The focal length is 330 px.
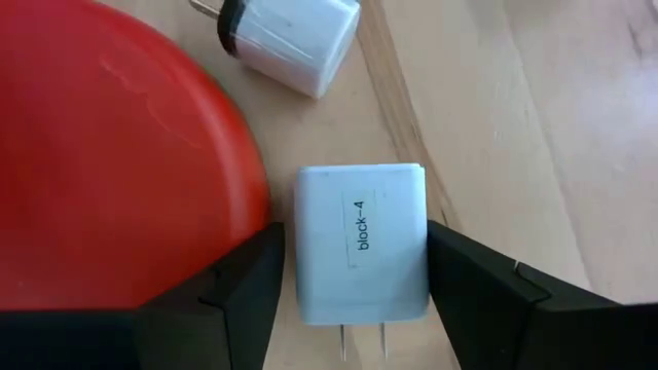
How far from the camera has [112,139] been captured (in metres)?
0.092

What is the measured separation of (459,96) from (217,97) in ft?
0.276

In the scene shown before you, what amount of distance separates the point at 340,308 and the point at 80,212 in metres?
0.076

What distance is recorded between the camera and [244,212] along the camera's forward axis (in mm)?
95

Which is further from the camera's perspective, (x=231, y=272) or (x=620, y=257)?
(x=620, y=257)

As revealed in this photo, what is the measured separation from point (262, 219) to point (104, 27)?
71 millimetres

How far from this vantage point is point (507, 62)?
0.123 metres

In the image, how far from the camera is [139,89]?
3.67 inches

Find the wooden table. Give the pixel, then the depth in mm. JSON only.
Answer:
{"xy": [514, 122], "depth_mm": 122}

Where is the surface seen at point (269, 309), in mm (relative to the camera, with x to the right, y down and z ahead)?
(-15, 34, 89)

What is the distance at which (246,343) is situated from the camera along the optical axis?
71 millimetres

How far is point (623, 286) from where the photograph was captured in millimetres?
122

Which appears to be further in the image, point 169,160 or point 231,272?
point 169,160

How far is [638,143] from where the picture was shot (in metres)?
0.123

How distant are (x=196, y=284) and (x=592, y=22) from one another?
159 mm

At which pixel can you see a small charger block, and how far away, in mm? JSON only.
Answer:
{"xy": [362, 242], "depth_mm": 93}

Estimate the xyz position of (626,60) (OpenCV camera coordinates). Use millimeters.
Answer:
(112, -46, 124)

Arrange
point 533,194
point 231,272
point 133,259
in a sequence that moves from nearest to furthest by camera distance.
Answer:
point 231,272, point 133,259, point 533,194

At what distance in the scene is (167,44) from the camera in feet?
0.316

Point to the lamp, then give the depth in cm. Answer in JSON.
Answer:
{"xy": [103, 154], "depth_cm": 9.2}
